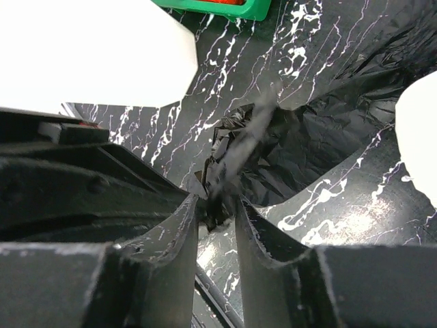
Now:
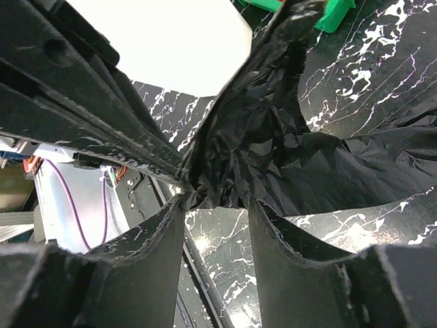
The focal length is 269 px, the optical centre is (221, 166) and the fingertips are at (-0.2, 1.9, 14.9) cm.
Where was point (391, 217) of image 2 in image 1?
[353, 175]
